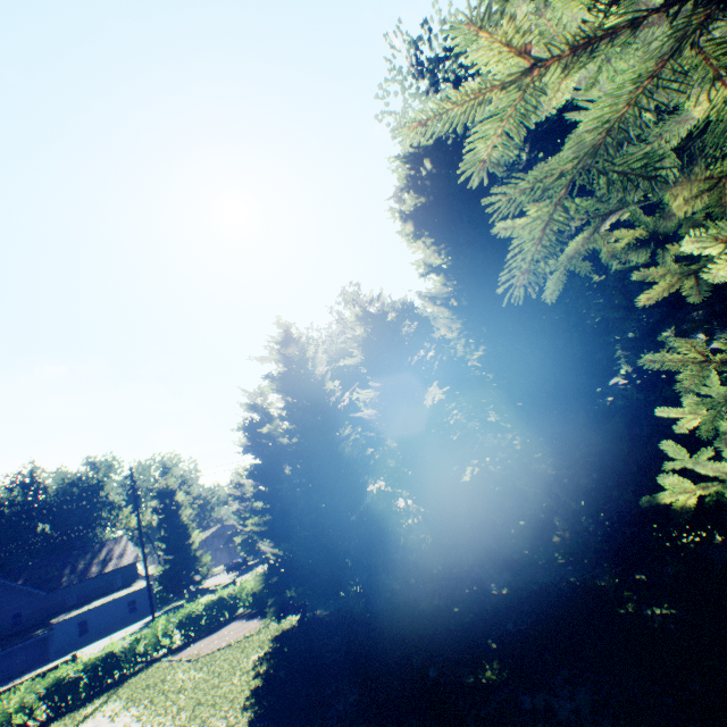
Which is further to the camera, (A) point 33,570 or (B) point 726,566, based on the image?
(A) point 33,570

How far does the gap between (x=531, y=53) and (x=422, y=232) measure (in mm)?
10966

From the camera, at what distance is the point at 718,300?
18.9ft

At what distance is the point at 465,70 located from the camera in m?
18.0

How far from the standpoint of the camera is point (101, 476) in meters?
64.6

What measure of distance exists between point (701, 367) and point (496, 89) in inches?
151

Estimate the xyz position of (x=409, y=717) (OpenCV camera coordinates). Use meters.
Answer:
(1.00, 7.65, 7.86)

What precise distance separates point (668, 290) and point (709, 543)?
10546mm

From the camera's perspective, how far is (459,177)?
11422mm

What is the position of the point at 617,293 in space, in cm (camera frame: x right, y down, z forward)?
(450, -124, 645)

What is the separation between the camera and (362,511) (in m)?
16.8

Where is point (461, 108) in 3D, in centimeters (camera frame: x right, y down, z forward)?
(53, -138, 197)

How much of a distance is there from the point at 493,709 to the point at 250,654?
12.9m

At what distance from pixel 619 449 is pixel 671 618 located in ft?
11.9

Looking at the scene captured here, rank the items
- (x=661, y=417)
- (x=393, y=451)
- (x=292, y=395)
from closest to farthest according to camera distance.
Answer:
(x=661, y=417) < (x=393, y=451) < (x=292, y=395)

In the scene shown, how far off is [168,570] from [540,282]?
56724mm

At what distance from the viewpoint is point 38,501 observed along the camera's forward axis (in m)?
61.1

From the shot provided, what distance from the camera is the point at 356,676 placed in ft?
34.3

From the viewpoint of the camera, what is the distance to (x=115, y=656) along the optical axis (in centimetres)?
2048

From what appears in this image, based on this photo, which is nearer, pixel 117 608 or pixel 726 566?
pixel 726 566

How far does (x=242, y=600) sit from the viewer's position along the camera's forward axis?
83.0 ft

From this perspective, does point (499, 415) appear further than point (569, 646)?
Yes

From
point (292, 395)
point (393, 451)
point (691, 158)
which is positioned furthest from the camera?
point (292, 395)
